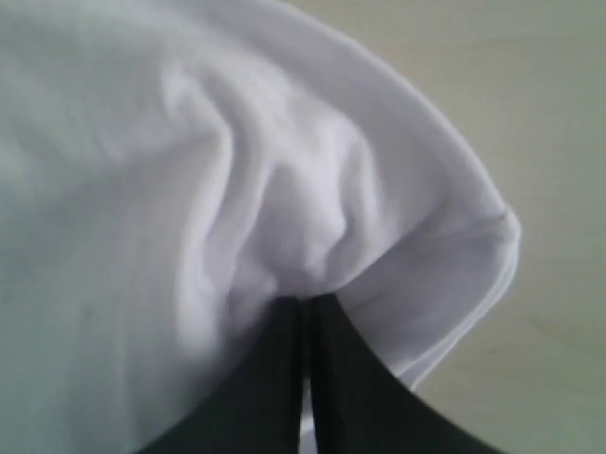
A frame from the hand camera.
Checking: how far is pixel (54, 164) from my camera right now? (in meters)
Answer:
Estimated at 0.11 m.
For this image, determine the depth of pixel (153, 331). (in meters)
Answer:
Depth: 0.12 m.
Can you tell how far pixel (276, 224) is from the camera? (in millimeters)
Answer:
About 112 mm.
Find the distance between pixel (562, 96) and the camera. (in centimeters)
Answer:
Somewhere near 11 cm.
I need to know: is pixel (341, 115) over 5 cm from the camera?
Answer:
Yes.
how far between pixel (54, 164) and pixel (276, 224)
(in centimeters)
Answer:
My estimate is 5 cm.
